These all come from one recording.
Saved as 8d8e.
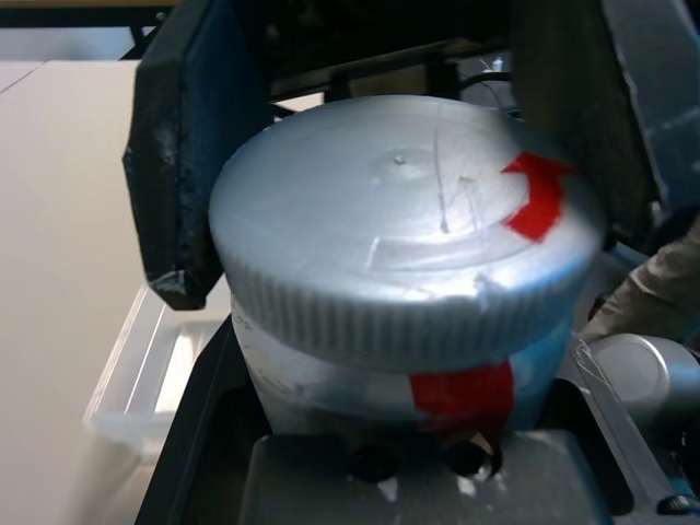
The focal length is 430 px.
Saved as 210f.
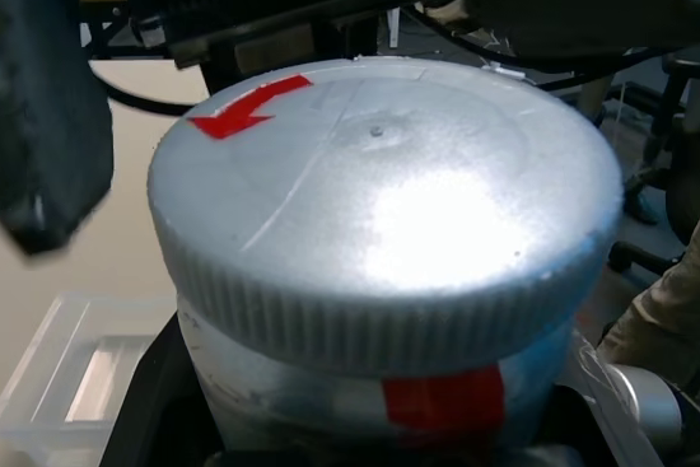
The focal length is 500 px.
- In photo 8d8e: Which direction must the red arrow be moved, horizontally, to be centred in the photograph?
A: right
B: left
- B
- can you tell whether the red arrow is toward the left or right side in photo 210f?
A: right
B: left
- B
